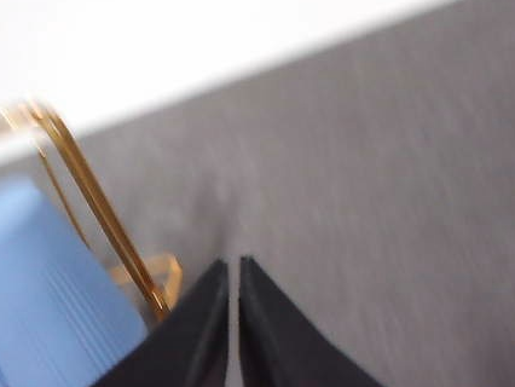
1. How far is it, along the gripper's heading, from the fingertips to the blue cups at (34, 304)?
around 12.7cm
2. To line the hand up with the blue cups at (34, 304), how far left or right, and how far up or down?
left: 10.1cm; down: 10.4cm
